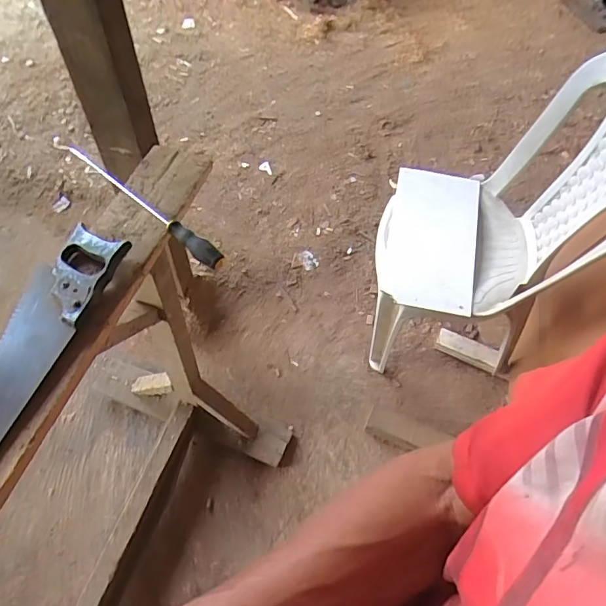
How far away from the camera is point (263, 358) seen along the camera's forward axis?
1.541 m

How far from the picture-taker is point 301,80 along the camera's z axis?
8.702 ft

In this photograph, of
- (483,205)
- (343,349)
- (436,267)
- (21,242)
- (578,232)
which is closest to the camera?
(578,232)

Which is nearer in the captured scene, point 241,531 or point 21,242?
point 241,531

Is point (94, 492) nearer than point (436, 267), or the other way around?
point (436, 267)

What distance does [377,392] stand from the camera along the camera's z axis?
1.490m

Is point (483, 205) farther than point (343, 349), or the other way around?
point (343, 349)

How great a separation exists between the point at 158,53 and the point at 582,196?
88.68 inches

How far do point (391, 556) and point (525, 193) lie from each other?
219.2cm

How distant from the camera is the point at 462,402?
1.476 m

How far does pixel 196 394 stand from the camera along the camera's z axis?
1221 mm

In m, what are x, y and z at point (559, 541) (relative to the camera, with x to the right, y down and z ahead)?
(0.120, 0.111, 0.219)

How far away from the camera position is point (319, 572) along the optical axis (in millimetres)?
328

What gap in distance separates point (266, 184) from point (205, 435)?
1072 millimetres

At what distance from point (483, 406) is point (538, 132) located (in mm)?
819

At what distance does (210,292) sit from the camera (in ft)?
5.199

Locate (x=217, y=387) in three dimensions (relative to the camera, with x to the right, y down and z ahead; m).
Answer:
(-0.267, 0.265, 1.468)

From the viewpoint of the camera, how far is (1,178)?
76.71 inches

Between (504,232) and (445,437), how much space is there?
24.27 inches

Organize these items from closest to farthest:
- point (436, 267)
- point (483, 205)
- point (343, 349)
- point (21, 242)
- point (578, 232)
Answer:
point (578, 232) < point (436, 267) < point (483, 205) < point (343, 349) < point (21, 242)

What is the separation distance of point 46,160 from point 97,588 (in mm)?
1627

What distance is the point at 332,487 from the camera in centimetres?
133.2

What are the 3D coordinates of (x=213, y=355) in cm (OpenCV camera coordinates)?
(-28.9, 16.9, 150.7)
